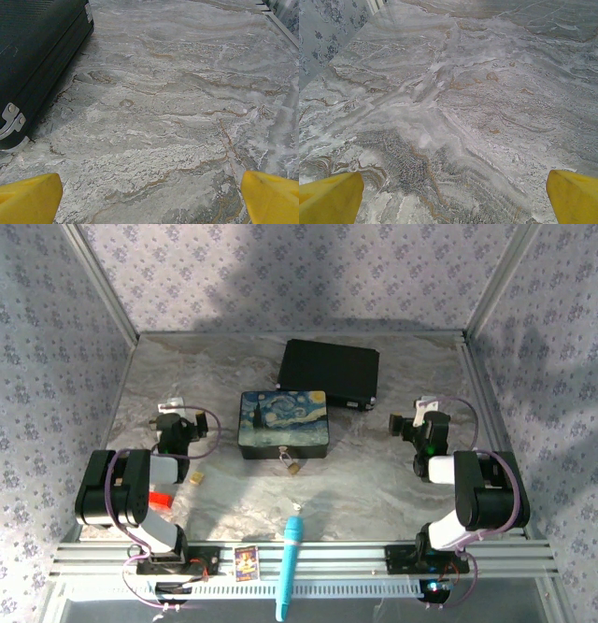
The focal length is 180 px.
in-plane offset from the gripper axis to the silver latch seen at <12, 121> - left by 4.1 inches, up by 0.3 inches
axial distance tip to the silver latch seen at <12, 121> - 2.0 inches
